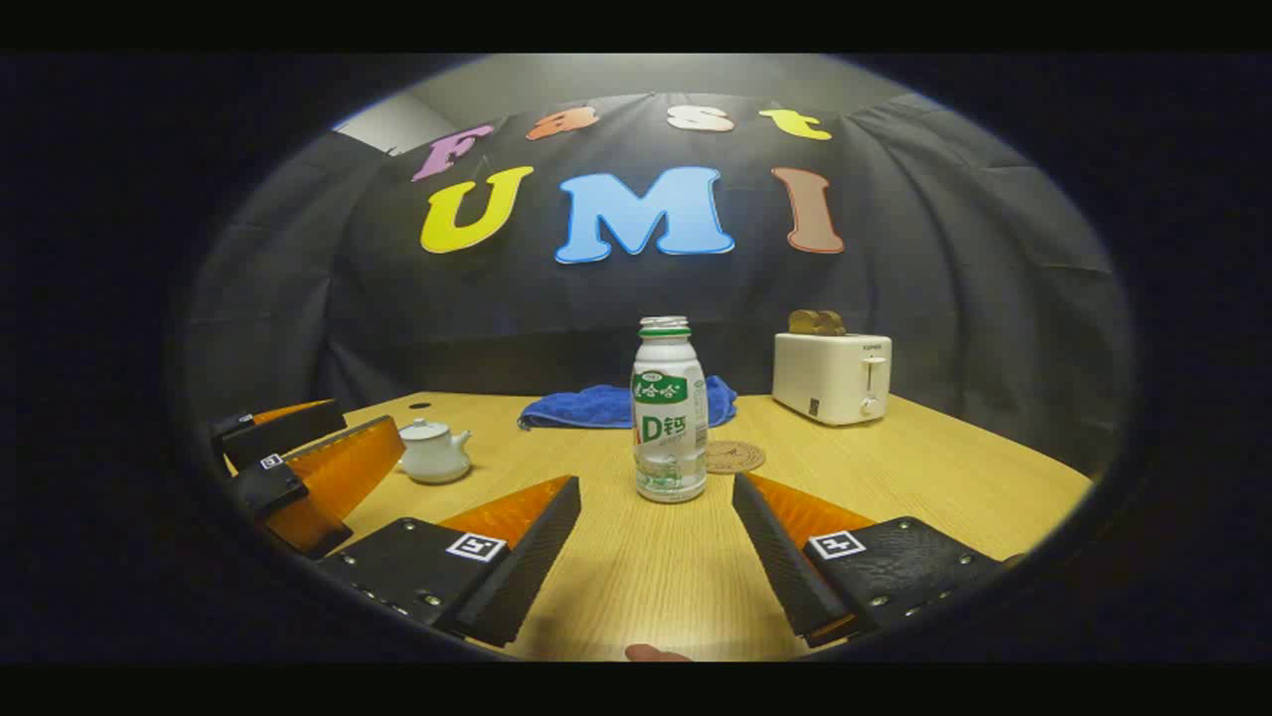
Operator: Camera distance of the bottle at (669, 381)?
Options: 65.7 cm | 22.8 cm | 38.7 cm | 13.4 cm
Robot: 22.8 cm
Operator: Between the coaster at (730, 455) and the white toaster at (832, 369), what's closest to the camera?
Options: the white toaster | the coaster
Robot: the coaster
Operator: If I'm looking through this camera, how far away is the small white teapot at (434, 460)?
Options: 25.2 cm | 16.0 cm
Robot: 25.2 cm
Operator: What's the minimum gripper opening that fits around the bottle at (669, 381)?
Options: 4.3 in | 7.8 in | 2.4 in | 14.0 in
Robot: 2.4 in
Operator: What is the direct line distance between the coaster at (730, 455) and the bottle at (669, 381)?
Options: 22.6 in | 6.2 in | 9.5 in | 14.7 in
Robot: 6.2 in
